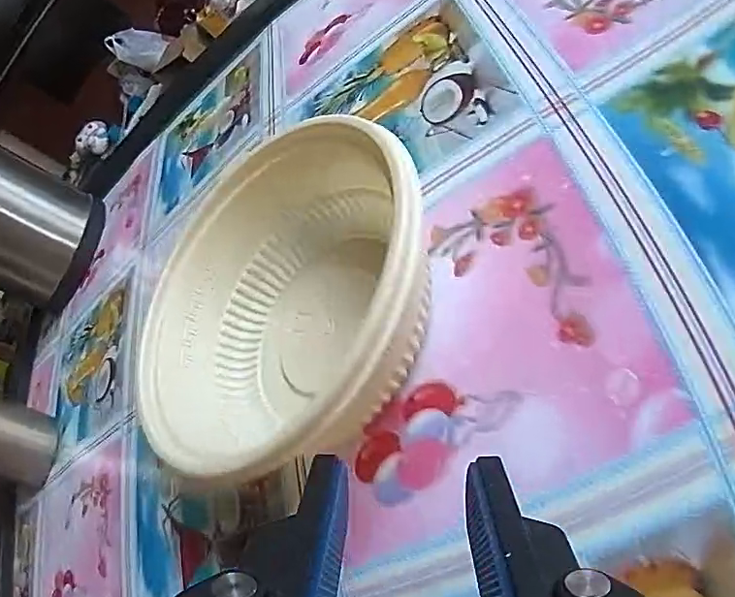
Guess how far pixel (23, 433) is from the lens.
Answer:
40.0 cm
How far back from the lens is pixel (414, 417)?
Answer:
20.0 cm
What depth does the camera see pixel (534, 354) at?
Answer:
18.0 cm
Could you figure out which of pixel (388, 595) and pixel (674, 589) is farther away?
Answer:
pixel (388, 595)
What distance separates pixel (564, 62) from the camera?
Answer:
22.3 cm
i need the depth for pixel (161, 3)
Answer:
205.4 cm
